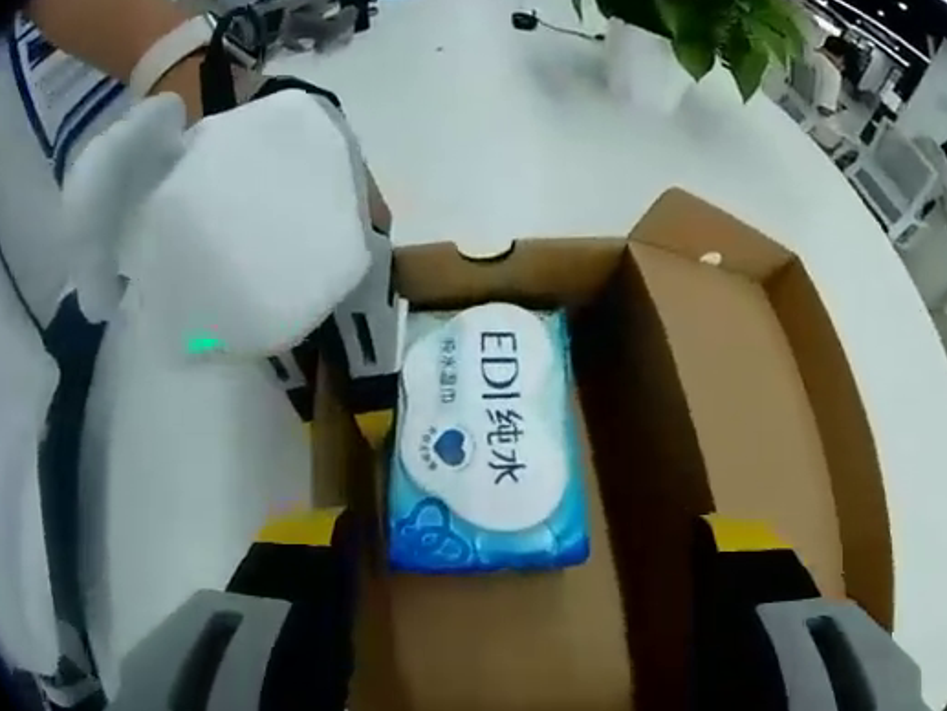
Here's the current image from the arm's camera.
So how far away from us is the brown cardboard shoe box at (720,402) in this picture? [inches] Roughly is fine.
Approximately 6 in.
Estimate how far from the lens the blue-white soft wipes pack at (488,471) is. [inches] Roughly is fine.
Looks like 6 in.
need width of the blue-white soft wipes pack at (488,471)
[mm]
81 mm wide.
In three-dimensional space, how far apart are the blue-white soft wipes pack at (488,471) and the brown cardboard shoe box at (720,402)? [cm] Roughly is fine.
Roughly 11 cm in a straight line.
